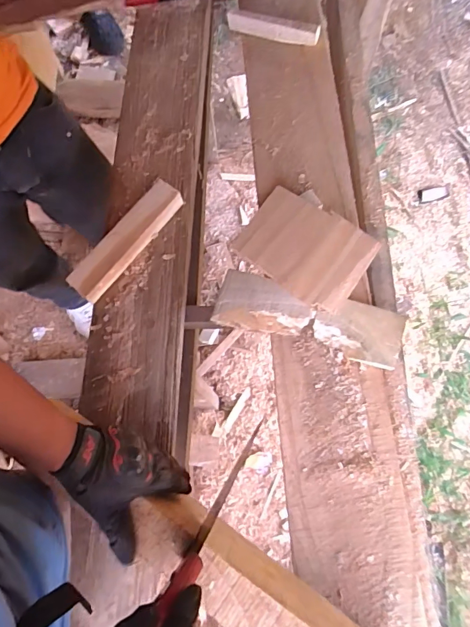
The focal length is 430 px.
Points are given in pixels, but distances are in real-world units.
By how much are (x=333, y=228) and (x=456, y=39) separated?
208.8 centimetres

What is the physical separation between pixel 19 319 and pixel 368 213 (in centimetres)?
114.3

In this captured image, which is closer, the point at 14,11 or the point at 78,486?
the point at 14,11

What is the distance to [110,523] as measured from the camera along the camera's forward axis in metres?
0.487

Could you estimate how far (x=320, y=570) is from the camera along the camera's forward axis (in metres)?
0.596

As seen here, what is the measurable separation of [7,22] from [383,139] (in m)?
1.807

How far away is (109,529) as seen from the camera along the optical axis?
48.7 centimetres

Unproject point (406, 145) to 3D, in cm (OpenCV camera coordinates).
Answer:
(77.4, -76.0, 192.8)

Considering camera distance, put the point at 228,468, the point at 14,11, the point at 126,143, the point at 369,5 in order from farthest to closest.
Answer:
the point at 228,468 → the point at 369,5 → the point at 126,143 → the point at 14,11

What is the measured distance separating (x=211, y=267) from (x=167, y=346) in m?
0.726

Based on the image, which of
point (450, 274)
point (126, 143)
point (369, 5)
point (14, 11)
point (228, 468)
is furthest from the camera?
point (450, 274)

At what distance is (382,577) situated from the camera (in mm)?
589

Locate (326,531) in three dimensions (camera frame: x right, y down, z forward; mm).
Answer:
(130, 311, 609)

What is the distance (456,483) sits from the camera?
1.744 m

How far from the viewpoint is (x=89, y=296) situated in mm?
697

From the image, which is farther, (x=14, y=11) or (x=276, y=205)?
(x=276, y=205)

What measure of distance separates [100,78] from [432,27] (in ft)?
5.327

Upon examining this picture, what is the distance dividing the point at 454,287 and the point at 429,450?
731mm

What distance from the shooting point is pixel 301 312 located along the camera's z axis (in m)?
0.665

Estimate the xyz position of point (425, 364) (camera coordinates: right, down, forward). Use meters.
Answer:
(0.806, 0.217, 1.804)

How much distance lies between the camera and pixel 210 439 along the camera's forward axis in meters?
1.211

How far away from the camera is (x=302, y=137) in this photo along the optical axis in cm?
77.6

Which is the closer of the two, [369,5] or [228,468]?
[369,5]
